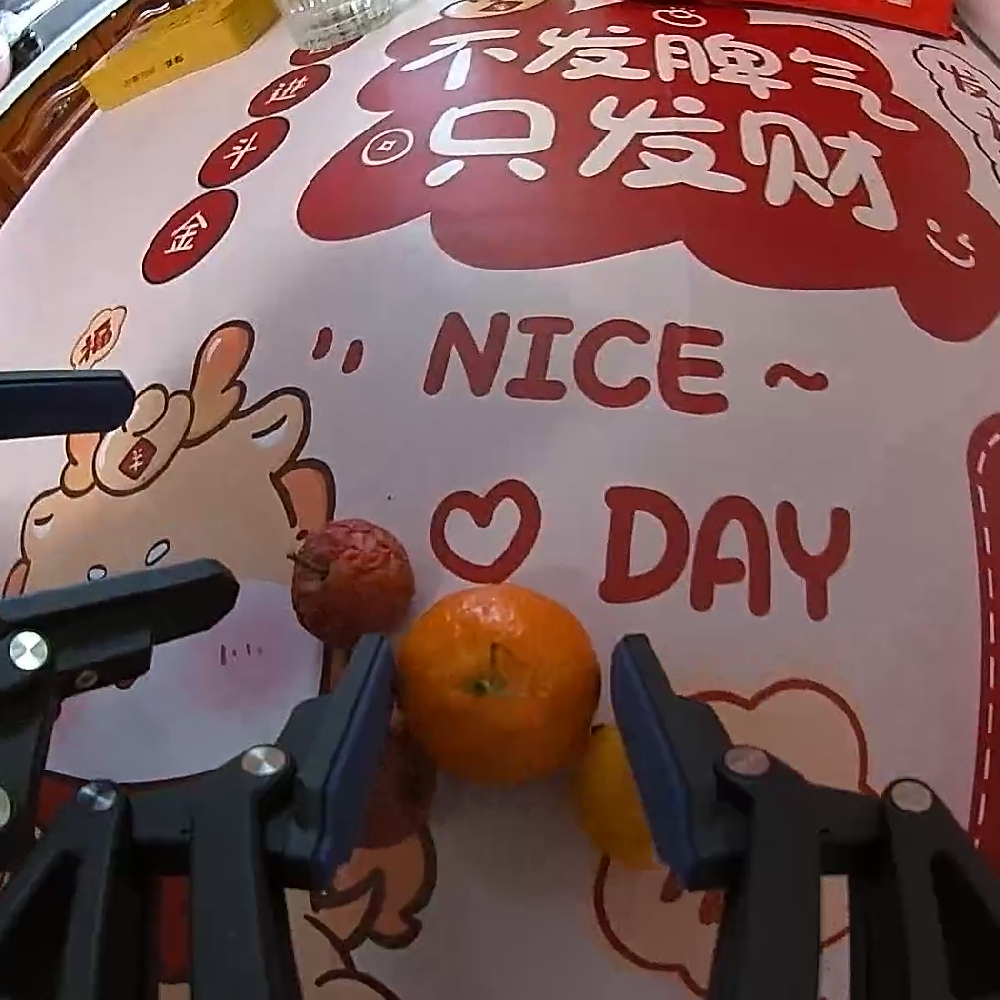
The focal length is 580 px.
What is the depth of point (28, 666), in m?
0.066
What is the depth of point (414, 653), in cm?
11.5
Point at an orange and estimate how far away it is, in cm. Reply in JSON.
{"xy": [497, 681], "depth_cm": 10.6}
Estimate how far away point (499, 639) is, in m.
0.110
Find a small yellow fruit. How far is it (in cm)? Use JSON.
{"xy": [610, 800], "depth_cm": 10.7}
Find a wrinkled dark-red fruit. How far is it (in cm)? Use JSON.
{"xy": [352, 578], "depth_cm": 13.2}
